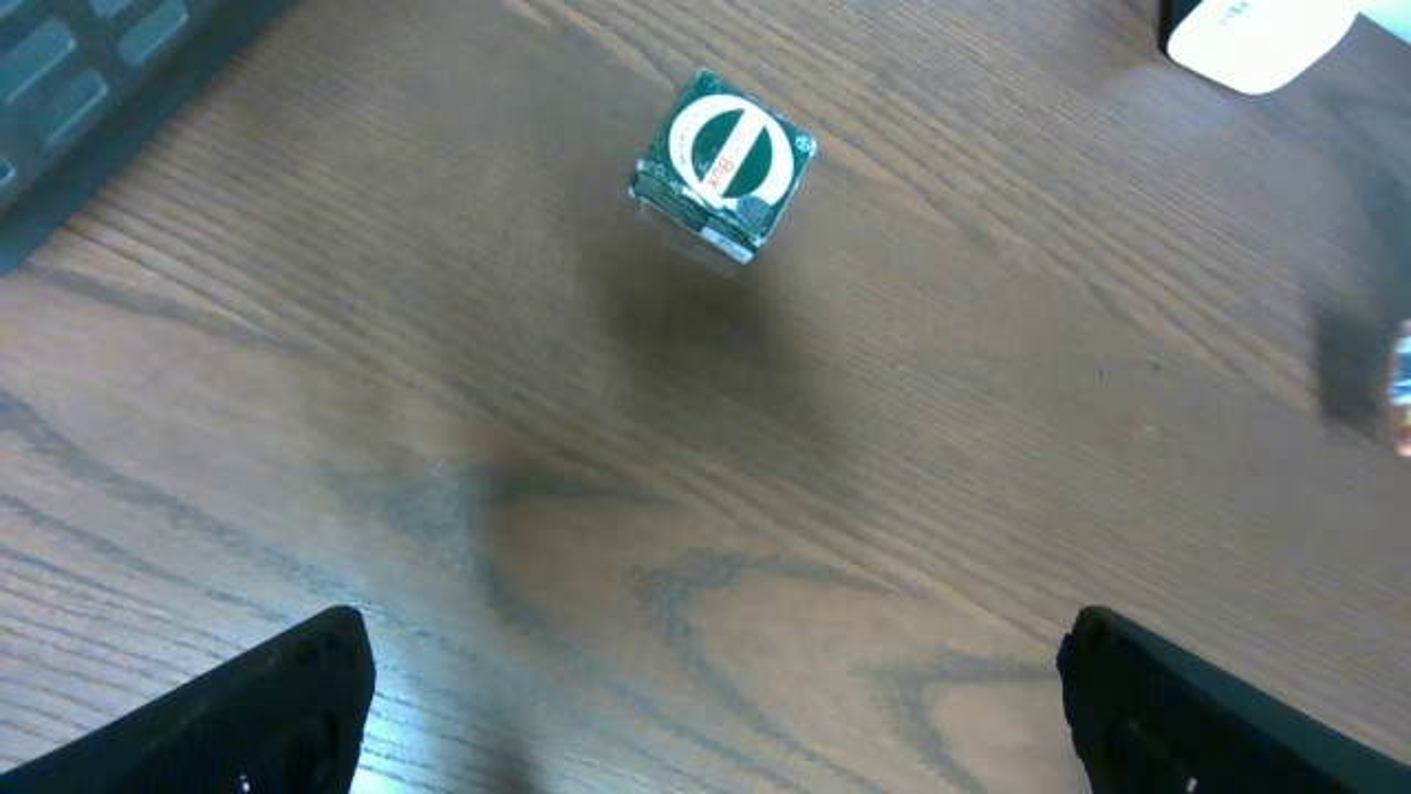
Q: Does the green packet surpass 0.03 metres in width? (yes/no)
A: yes
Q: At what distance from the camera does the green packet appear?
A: approx. 0.305 metres
